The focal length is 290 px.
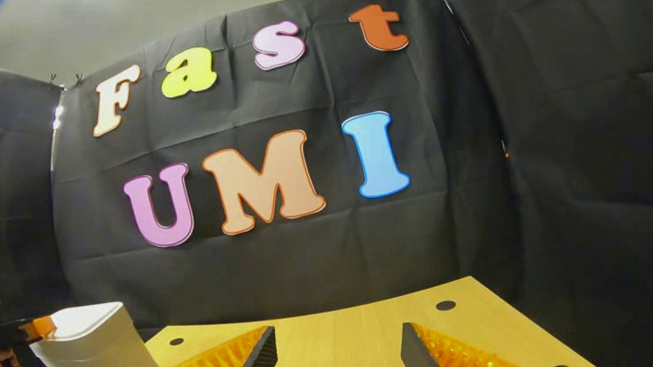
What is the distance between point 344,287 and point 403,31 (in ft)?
3.86

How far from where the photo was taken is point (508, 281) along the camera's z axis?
90.7 centimetres

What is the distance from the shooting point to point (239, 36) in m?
1.08

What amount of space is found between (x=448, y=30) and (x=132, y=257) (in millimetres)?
1648

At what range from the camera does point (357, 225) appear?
962mm

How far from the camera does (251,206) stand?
96.8 cm

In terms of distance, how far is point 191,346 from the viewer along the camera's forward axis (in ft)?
2.41

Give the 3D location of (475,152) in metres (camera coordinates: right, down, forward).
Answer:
(0.531, -0.143, 0.940)

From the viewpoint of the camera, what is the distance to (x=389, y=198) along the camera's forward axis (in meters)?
0.97

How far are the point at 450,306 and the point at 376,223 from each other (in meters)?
0.39

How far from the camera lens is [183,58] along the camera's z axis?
106.0cm

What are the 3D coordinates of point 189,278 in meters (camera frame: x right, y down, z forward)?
(-0.516, 0.380, 0.937)

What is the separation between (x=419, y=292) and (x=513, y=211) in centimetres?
49.5

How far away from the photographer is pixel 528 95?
2.418 feet

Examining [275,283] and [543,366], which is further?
[275,283]

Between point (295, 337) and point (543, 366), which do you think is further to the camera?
point (295, 337)

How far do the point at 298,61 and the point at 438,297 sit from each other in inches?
43.21

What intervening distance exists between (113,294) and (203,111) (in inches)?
38.31

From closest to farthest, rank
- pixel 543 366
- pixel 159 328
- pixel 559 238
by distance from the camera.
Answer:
pixel 543 366
pixel 559 238
pixel 159 328

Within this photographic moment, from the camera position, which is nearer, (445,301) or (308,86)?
(445,301)

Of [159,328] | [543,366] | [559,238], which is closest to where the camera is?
[543,366]

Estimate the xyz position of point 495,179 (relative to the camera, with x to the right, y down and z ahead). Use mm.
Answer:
(611, -37, 930)

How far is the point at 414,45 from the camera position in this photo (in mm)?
1017
